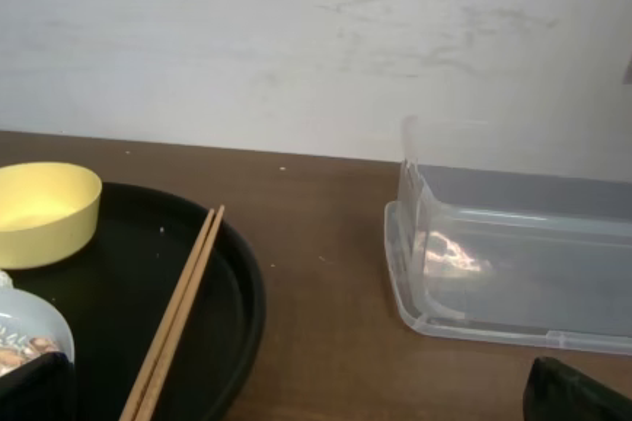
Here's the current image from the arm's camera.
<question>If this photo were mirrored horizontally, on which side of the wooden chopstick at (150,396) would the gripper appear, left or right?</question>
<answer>left</answer>
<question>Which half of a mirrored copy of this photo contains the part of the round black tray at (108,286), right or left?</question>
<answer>right</answer>
